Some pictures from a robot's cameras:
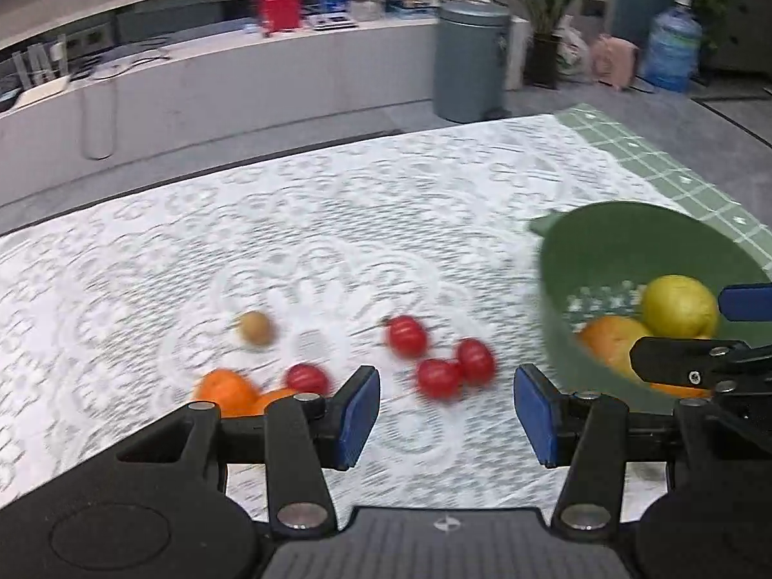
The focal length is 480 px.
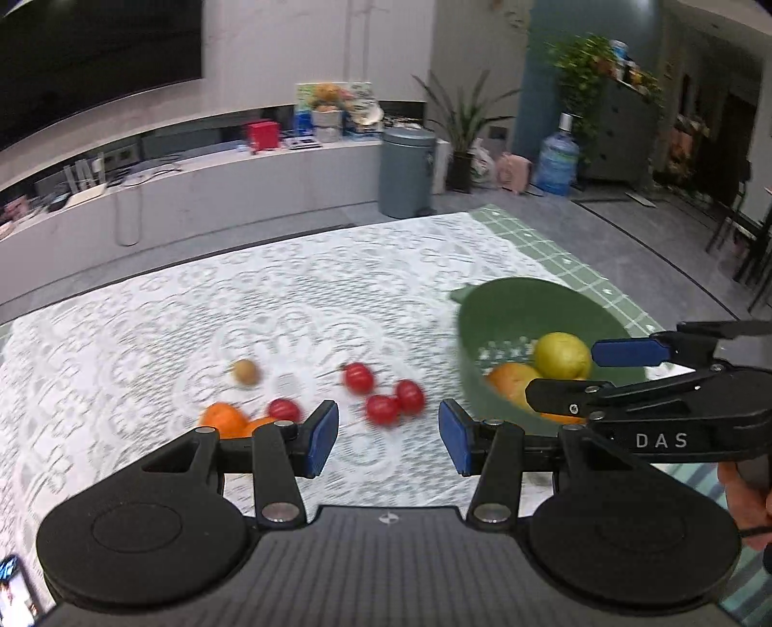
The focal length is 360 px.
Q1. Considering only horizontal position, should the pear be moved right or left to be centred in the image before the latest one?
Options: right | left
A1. left

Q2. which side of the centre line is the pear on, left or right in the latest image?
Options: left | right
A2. right

